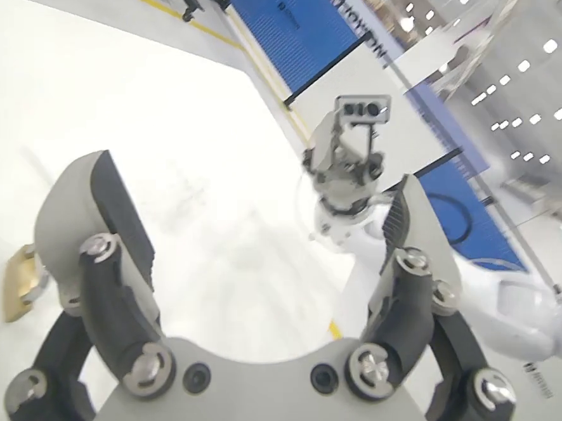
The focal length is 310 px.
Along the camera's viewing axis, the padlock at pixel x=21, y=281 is 19.2 centimeters out.
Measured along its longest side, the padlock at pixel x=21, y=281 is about 4.6 centimeters.
